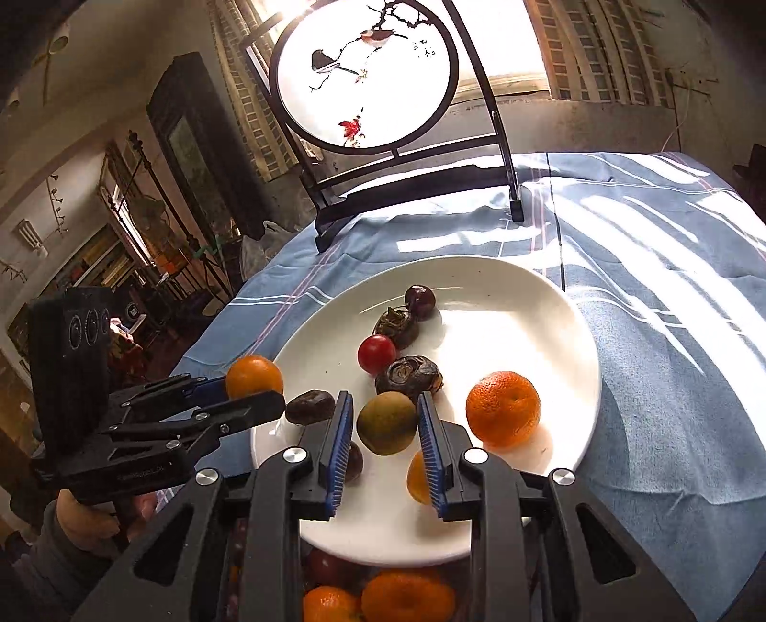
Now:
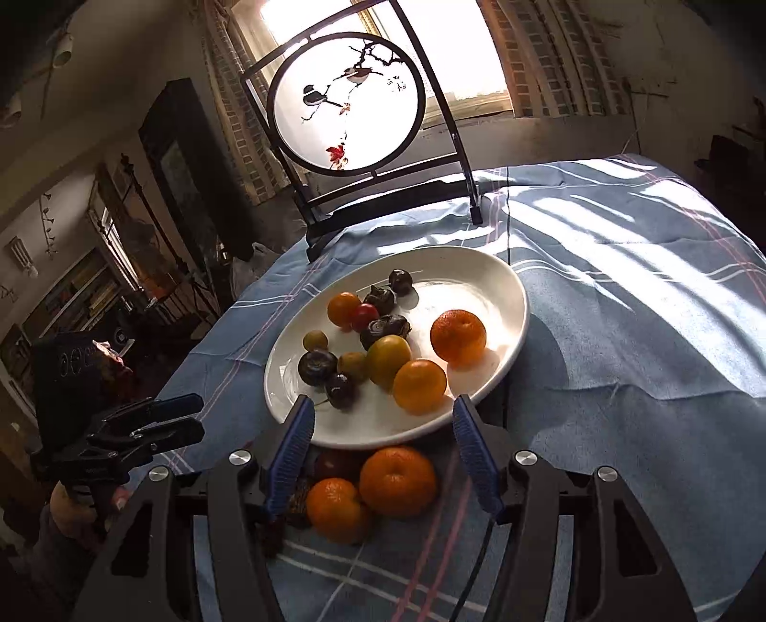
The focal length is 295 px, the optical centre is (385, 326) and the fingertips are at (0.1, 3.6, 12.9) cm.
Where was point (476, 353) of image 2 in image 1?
[525, 436]
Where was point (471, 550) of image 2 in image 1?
out of view
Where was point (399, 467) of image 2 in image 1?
[409, 599]
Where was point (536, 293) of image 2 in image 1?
[601, 340]
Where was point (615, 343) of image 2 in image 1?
[685, 426]
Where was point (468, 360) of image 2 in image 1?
[512, 444]
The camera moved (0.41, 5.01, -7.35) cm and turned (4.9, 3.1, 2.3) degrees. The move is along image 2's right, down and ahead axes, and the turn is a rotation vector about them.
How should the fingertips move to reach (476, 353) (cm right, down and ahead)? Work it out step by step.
Same point in image 1: (525, 436)
Lens distortion: too large to triangulate
Depth ≈ 21.4 cm
Right of the camera ≈ 6.8 cm
Down from the camera ≈ 2.1 cm
Offset = (right, down, depth) - fingertips = (6.8, 2.1, 21.4) - (0.1, 3.6, 12.9) = (6.7, -1.5, 8.5) cm
Between the fingers? no
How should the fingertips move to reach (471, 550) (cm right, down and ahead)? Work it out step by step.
Same point in image 1: out of view, so can't triangulate
Depth ≈ 12.3 cm
Right of the camera ≈ 4.8 cm
Down from the camera ≈ 12.5 cm
Offset = (right, down, depth) - fingertips = (4.8, 12.5, 12.3) - (0.1, 3.6, 12.9) = (4.7, 8.9, -0.6) cm
Between the fingers? no
